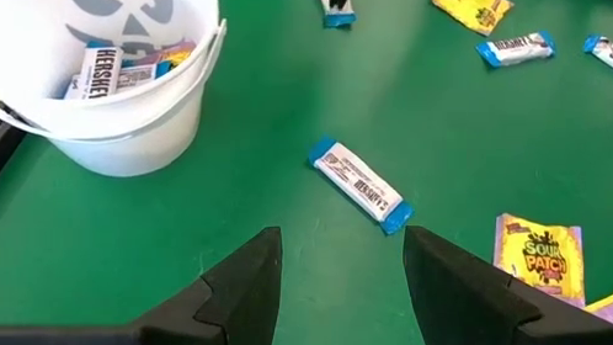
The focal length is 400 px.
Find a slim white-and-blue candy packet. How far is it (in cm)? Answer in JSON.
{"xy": [346, 169], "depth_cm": 32.6}
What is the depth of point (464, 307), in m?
0.074
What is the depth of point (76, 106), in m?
0.197
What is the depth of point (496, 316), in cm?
6.3
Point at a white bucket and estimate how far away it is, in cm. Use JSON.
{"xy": [17, 1], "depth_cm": 25.5}
